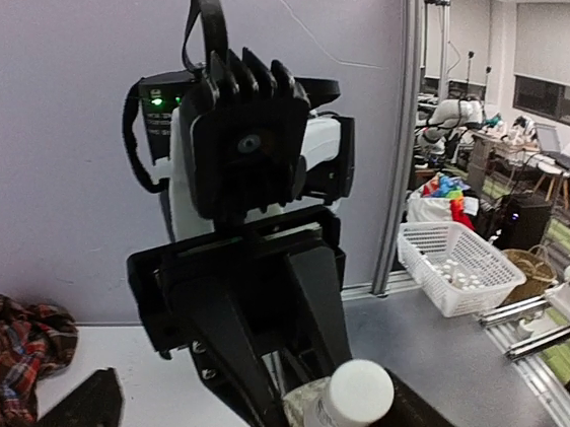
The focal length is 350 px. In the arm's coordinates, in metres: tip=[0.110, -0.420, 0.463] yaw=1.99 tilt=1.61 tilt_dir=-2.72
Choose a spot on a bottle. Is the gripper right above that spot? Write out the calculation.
Bottle: pixel (357, 398)
Going straight down, the gripper lands at: (248, 409)
Error right in the picture ~ 0.024 m
Error up in the picture ~ -0.022 m (measured in the arm's xy plane; from this camera angle, the point appears above the landing spot)
Picture right, in the arm's axes = (cos(yaw), sin(yaw)) = (cos(1.99), sin(1.99)) = (-0.407, 0.913)
Picture up, in the arm's axes = (-sin(yaw), cos(yaw)) = (-0.913, -0.407)
Move = error right * picture right + error up * picture up = 0.024 * (-0.407, 0.913) + (-0.022) * (-0.913, -0.407) = (0.010, 0.031) m
New position = tip + move = (0.110, -0.420) + (0.010, 0.031) = (0.120, -0.389) m
Distance to move = sqrt(0.010**2 + 0.031**2) = 0.033 m
Lined up (within 0.02 m)? 0.033 >= 0.02, so no
